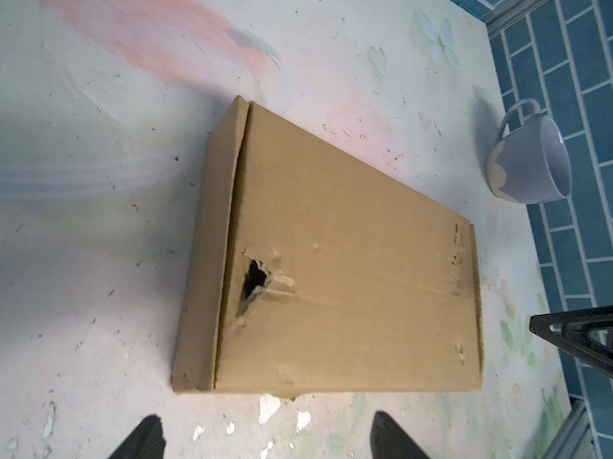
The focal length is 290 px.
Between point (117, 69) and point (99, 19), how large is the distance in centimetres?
3.2

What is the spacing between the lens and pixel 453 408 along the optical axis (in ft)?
1.182

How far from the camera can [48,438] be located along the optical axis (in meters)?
0.126

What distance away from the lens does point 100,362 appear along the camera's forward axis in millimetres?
148

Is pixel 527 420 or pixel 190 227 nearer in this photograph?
pixel 190 227

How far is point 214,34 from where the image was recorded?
24.6 centimetres

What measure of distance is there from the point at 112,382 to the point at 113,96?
0.167 metres

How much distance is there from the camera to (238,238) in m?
0.157

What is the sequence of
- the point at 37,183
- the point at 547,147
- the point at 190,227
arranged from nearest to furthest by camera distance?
the point at 37,183, the point at 190,227, the point at 547,147

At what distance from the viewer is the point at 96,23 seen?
18.6cm

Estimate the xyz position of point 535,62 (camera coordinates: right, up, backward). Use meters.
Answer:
(0.440, 0.303, -0.686)

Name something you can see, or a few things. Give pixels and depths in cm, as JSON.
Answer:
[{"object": "pale lilac mug", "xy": [533, 164], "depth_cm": 47.8}]

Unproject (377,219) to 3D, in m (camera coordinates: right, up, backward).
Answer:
(0.052, 0.006, -0.239)

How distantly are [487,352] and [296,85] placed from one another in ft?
1.357

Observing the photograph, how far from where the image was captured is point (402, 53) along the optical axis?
1.450ft

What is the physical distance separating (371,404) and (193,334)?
197 millimetres

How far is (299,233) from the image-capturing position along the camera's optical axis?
0.608ft

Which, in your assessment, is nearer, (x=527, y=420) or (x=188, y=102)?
(x=188, y=102)
